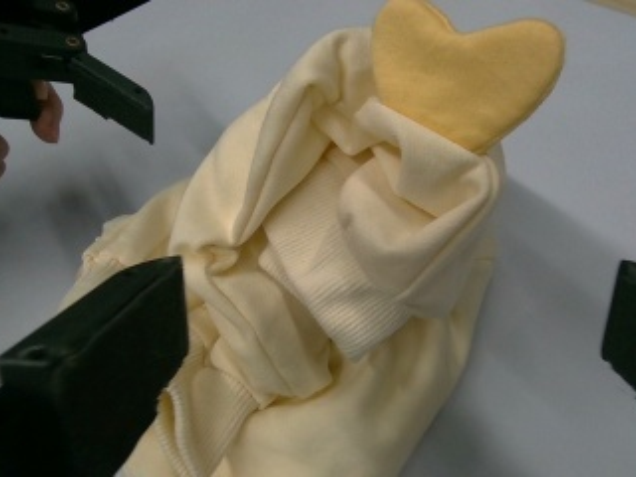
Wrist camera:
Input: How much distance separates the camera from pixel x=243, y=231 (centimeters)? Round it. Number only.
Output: 14
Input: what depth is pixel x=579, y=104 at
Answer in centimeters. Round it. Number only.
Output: 23
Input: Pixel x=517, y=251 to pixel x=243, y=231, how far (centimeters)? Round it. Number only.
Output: 13
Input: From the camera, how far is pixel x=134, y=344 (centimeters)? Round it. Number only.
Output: 7
